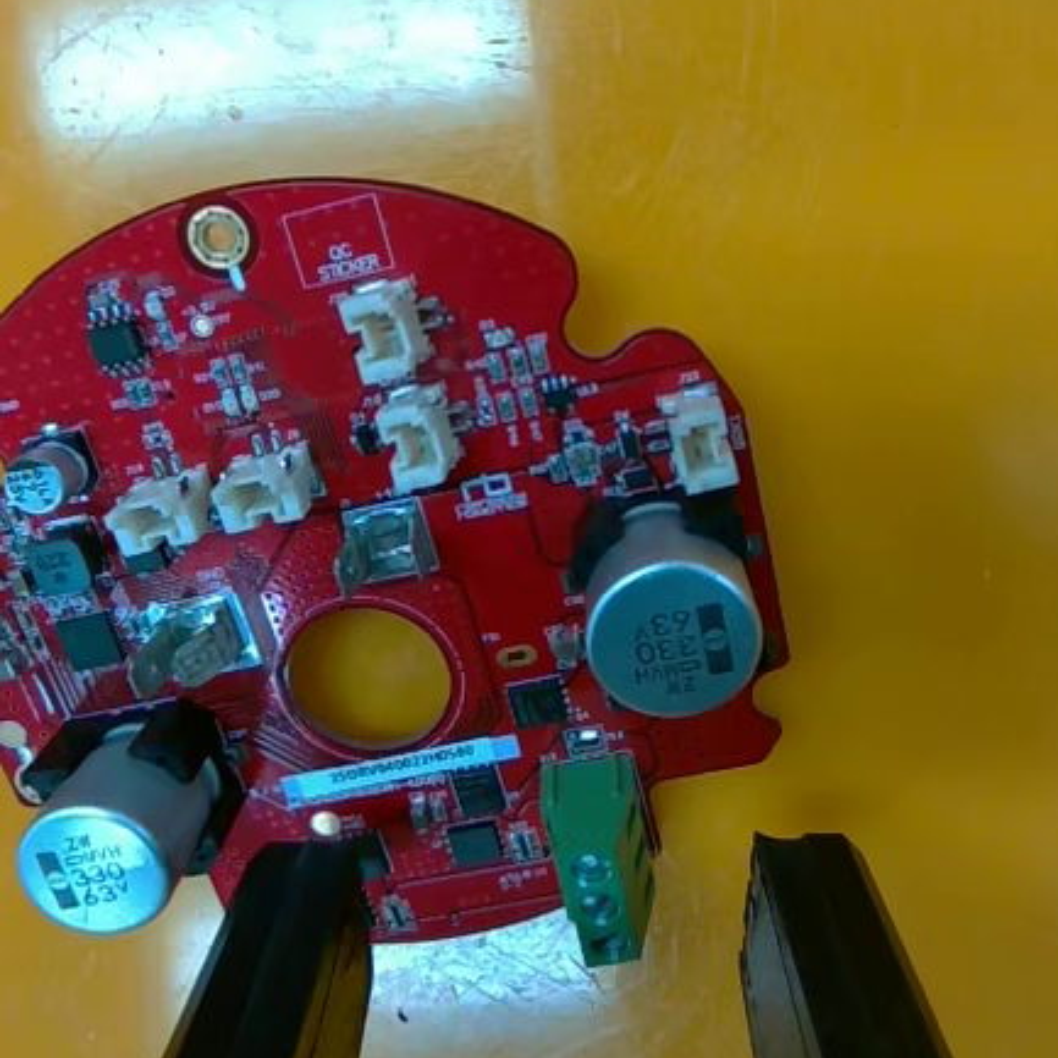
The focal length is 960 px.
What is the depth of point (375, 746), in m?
0.109
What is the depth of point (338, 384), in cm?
9.6
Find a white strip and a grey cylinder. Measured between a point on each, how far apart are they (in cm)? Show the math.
White strip: pixel (377, 775), depth ≈ 10.9 cm
Grey cylinder: pixel (660, 614), depth ≈ 8.9 cm
Difference in the image plane ≈ 3.8 cm
Depth difference = 10.9 − 8.9 = 2.0 cm
Total distance = √(difference in the image plane² + depth difference²) = √(3.8² + 2.0²) = 4.3 cm
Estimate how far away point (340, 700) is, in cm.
11.2
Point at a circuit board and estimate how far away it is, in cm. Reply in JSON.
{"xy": [255, 414], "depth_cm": 9.7}
